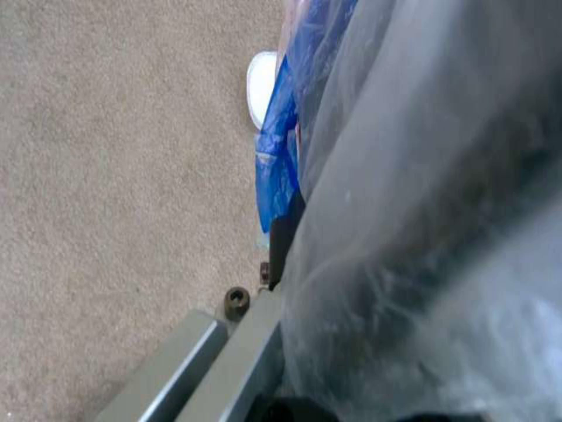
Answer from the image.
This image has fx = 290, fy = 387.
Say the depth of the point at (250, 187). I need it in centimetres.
44.4 cm.

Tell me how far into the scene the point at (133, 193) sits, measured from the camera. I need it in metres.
0.366 m.

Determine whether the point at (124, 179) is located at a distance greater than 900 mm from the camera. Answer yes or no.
No.

